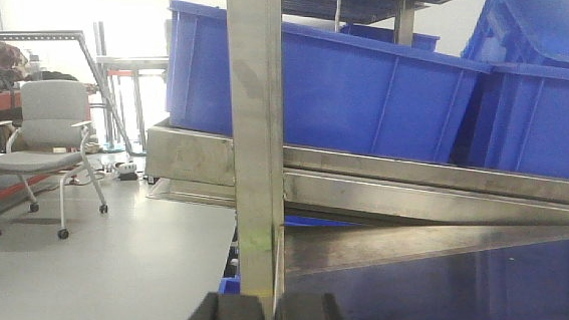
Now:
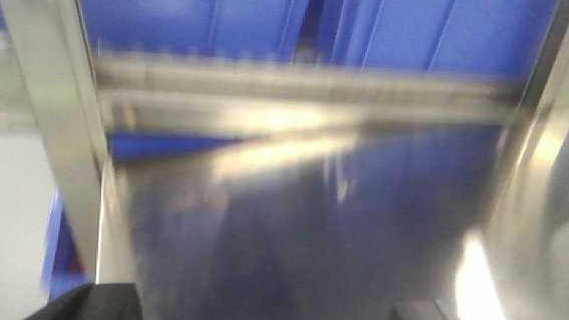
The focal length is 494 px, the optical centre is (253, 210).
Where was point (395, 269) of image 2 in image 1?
[567, 312]
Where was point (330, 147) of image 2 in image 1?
[484, 233]
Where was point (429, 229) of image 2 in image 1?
out of view
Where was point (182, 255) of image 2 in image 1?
[349, 285]
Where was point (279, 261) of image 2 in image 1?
[442, 296]
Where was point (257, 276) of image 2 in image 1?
[421, 303]
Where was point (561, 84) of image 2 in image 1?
out of view
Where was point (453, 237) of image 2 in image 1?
out of view
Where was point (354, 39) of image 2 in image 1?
[506, 141]
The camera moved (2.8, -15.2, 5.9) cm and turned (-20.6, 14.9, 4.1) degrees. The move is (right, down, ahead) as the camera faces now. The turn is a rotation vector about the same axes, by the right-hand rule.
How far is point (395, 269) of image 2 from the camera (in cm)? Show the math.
Match in image 1: (567, 312)
Lens distortion: small
With the camera's turn undone = (567, 312) rotated by (20.6, -14.9, -4.1) degrees = (408, 114)
Shift in y = 114 - 269 = -155 px
Pixels from centre = 114 - 210 = -96 px
Depth = (focal length × move down - pixels from centre × move ahead) / shift = (494 × (-15.2) - (-96) × 5.9) / (-155) = (-7508.8 - (-566.4)) / (-155) = -6942.4 / (-155) = 44.8 cm
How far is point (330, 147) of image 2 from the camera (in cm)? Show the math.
Match in image 1: (484, 233)
Lens distortion: small
With the camera's turn undone = (484, 233) rotated by (20.6, -14.9, -4.1) degrees = (343, 43)
Shift in y = 43 - 147 = -104 px
Pixels from centre = 43 - 210 = -167 px
Depth = (focal length × move down - pixels from centre × move ahead) / shift = (494 × (-15.2) - (-167) × 5.9) / (-104) = (-7508.8 - (-985.3)) / (-104) = -6523.5 / (-104) = 62.7 cm
